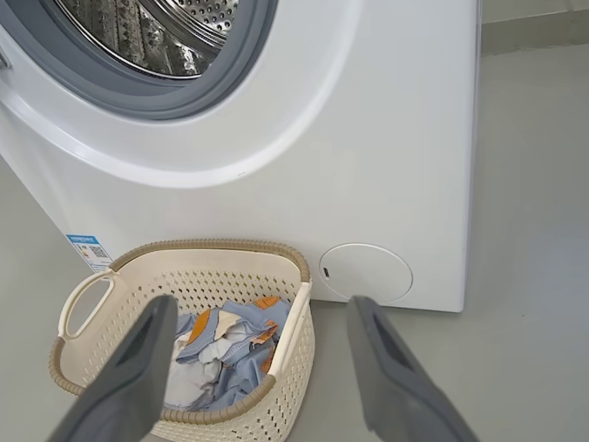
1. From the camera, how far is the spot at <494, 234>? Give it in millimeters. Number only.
613
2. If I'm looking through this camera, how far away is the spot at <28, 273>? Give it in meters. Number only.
0.834
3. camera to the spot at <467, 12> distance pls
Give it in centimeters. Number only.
30.0
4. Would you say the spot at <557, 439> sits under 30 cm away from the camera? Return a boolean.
False
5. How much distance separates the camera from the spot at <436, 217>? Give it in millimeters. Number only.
422
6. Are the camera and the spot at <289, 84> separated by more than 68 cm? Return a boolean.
False
